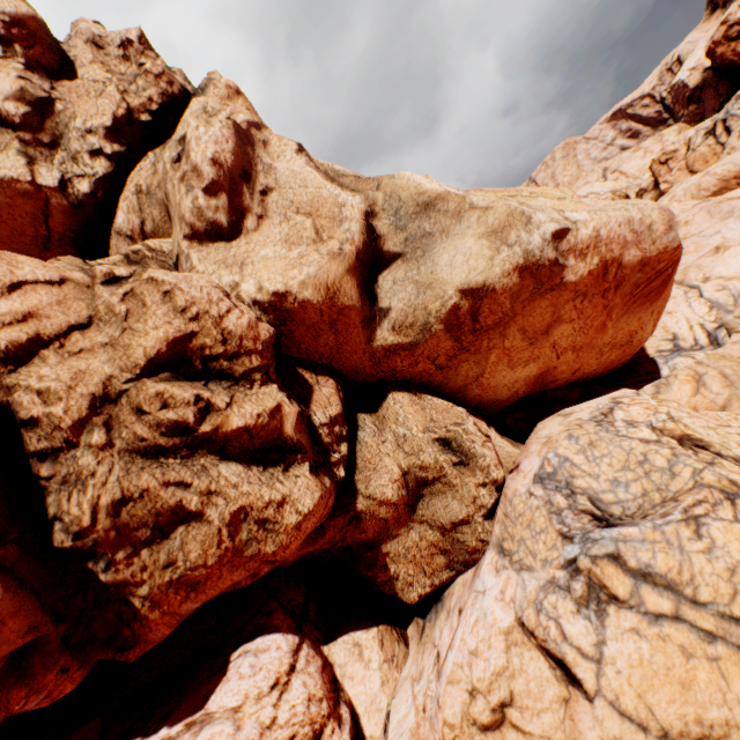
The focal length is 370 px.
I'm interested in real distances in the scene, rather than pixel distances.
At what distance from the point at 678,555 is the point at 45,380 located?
34.4 feet

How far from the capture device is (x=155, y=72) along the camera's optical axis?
1187 centimetres

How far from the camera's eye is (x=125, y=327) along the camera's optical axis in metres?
6.50

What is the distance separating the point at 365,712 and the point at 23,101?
18398 millimetres

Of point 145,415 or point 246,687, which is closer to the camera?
point 145,415

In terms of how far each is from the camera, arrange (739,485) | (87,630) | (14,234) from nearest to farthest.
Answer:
1. (739,485)
2. (87,630)
3. (14,234)

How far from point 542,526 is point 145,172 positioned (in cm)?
1269

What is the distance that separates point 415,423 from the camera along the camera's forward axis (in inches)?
356

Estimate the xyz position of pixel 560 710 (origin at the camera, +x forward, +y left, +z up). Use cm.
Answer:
(566, -291, -521)

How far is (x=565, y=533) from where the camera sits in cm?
656

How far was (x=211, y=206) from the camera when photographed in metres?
7.57

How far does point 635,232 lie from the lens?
7051 mm

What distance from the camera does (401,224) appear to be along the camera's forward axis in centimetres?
816

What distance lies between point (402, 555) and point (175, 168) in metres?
10.8

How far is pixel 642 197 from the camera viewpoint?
134 feet

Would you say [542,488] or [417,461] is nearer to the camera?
[542,488]

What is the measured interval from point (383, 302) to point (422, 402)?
9.18 feet

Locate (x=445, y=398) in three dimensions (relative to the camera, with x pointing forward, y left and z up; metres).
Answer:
(10.26, -2.10, -0.79)

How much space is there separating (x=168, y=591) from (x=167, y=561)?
32.0 inches

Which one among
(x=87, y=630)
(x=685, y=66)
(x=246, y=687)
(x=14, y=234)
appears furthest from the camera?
(x=685, y=66)

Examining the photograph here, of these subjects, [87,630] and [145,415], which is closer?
[145,415]

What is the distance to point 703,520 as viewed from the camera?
19.4 ft

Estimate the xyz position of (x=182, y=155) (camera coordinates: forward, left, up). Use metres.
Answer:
(8.20, 4.17, 4.76)
